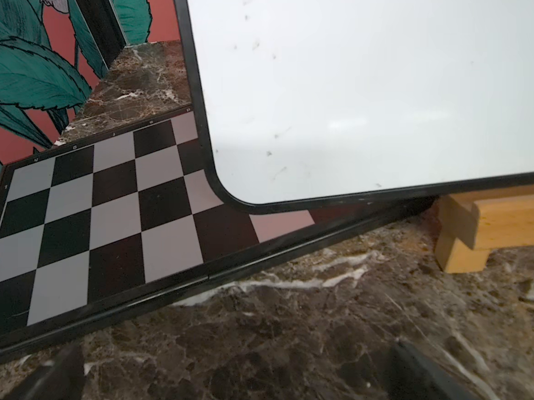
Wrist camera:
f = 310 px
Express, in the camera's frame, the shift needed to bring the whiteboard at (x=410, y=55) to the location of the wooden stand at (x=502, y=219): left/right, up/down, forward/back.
0.036 meters to the right, 0.061 meters down, 0.001 meters back
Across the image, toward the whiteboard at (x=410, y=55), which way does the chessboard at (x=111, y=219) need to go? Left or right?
Right
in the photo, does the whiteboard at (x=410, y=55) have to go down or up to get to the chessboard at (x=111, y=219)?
Down
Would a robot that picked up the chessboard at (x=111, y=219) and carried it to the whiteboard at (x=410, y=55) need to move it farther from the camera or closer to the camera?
Closer
